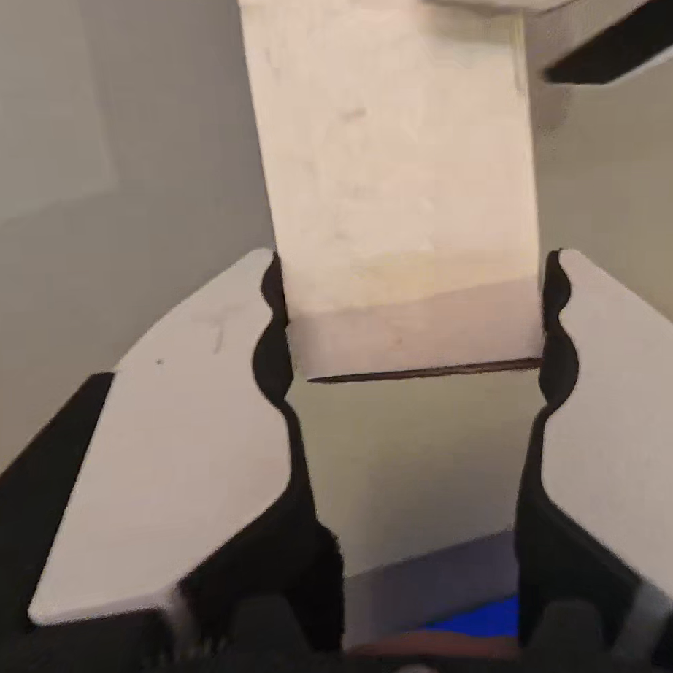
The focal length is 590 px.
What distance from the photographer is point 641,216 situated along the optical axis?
0.809 ft

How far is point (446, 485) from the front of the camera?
0.247m

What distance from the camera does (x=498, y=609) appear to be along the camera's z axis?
25.5 cm

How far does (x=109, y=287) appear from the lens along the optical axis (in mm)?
206

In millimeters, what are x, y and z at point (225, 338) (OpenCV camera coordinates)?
(-17, -1, 101)

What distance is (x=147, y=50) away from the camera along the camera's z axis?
0.640ft

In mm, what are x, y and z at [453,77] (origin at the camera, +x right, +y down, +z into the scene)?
(23, -50, 106)

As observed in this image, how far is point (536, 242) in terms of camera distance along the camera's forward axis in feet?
0.364

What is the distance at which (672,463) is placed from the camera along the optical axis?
71 mm

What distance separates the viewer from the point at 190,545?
71 mm

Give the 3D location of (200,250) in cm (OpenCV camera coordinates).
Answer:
(-4.4, -3.1, 21.0)

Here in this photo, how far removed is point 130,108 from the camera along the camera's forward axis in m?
0.198
